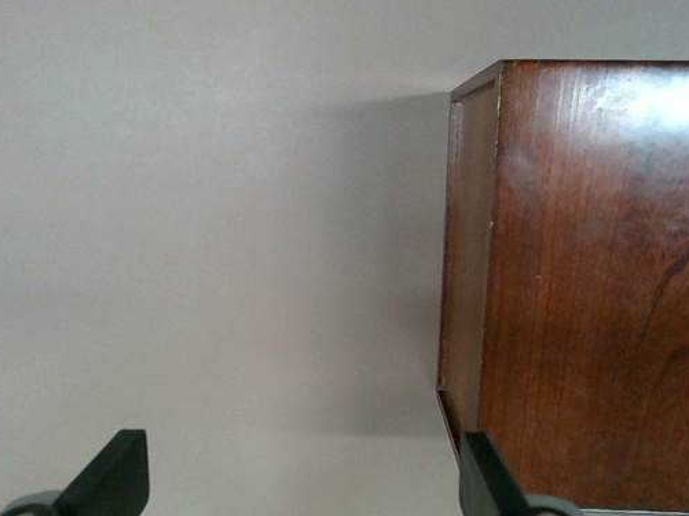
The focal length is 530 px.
<question>Please tell me the depth of the spot at pixel (107, 28) as seen from the camera.</question>
<answer>The distance from the camera to the spot at pixel (107, 28) comes out to 57 cm.</answer>
<question>How far does the spot at pixel (571, 197) lie from the point of view of this shot?</question>
<answer>In camera coordinates, the spot at pixel (571, 197) has a depth of 38 cm.</answer>
<question>Tell me the distance between the camera and the spot at pixel (189, 258).</question>
<answer>The range from the camera to the spot at pixel (189, 258) is 62 cm.</answer>
<question>Estimate how far from the lens the spot at pixel (475, 35) is.</question>
<answer>The range from the camera to the spot at pixel (475, 35) is 56 cm.</answer>
<question>Between the spot at pixel (270, 270) and the spot at pixel (505, 303), what's closest to the camera?</question>
<answer>Of the spot at pixel (270, 270) and the spot at pixel (505, 303), nearest the camera position is the spot at pixel (505, 303).</answer>
<question>Please estimate how far the spot at pixel (270, 270) lies from the spot at pixel (505, 303).</question>
<answer>Measured point to point, the spot at pixel (270, 270) and the spot at pixel (505, 303) are 30 cm apart.</answer>
